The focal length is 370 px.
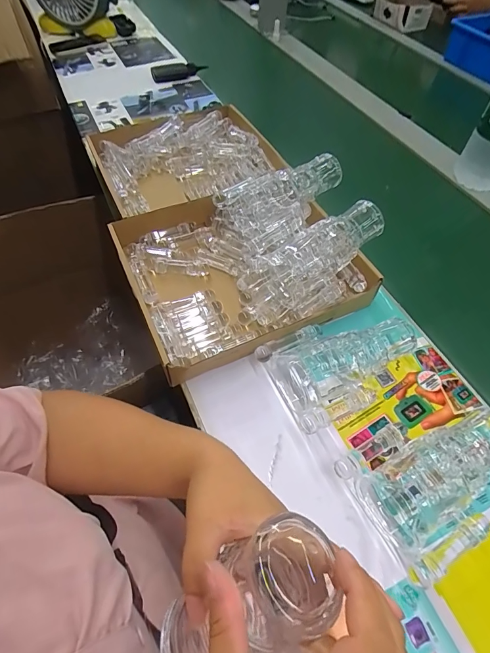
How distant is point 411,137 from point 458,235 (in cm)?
32.7

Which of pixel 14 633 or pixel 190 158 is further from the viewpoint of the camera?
pixel 190 158

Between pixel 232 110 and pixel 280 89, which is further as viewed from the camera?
pixel 280 89

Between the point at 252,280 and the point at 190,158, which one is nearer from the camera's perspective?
the point at 252,280

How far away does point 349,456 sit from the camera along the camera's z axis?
0.381 m

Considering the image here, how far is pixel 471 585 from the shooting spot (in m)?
0.353

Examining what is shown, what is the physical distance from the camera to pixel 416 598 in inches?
13.69

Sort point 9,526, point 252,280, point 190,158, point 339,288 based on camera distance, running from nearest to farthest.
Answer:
point 9,526
point 339,288
point 252,280
point 190,158

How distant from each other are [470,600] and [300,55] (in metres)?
1.312

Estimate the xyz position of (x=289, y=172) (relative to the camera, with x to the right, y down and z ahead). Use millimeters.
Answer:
(66, -228, 543)

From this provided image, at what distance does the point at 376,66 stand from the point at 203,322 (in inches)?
57.74

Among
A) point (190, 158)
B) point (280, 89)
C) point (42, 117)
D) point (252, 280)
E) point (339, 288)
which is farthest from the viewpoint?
point (280, 89)

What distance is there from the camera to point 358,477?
37.3 centimetres

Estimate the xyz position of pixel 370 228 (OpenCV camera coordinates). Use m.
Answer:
(0.173, -0.134, 0.504)

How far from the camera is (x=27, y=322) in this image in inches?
40.61

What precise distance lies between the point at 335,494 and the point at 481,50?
1.341 meters

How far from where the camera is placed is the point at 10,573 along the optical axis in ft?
0.700

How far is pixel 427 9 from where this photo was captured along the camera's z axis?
1202 mm

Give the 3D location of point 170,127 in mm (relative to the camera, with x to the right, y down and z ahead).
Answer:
(-145, -388, 715)

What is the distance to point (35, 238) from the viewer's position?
0.906 metres

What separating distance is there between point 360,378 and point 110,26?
53.23 inches

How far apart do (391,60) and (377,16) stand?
171mm

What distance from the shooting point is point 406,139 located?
90.7 cm
